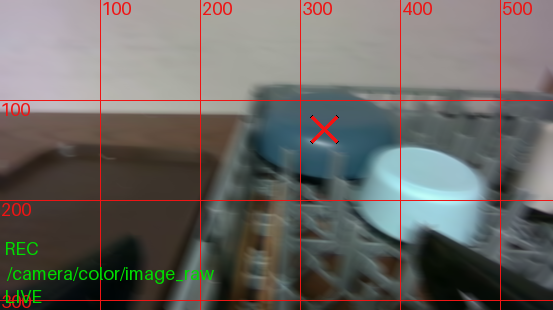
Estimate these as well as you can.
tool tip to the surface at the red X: 25.1cm
